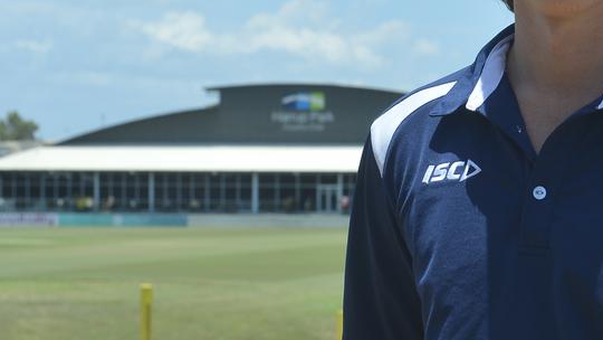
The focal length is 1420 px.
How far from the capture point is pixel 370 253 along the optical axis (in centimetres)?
306

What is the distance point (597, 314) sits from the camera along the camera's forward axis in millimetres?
2420

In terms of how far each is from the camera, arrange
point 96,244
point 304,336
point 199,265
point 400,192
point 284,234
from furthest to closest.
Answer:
point 284,234
point 96,244
point 199,265
point 304,336
point 400,192

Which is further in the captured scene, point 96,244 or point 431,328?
point 96,244

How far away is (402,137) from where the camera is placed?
2.92 m

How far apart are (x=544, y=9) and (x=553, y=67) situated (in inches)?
5.3

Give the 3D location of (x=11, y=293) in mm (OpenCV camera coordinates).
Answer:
(-6065, 2580, 30902)

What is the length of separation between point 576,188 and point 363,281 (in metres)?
0.75

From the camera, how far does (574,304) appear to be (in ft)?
8.00

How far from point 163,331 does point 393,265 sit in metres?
22.5

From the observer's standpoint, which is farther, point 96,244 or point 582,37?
point 96,244

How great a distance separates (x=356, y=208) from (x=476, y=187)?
45 cm

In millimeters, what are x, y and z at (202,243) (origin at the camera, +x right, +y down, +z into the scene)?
(-4223, 3139, 62338)

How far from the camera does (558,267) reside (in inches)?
96.1

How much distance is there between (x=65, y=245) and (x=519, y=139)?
5751 centimetres

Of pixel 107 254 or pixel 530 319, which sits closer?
pixel 530 319

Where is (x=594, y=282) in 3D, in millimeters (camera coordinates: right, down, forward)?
(502, 194, 2416)

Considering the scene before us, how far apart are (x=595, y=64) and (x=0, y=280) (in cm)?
3406

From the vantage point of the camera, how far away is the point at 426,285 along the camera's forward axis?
269cm

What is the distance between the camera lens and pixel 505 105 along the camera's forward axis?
2683 millimetres

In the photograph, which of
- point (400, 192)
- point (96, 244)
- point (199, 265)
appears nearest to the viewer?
point (400, 192)

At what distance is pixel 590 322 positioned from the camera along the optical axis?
2430mm

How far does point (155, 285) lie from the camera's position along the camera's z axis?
35132 millimetres
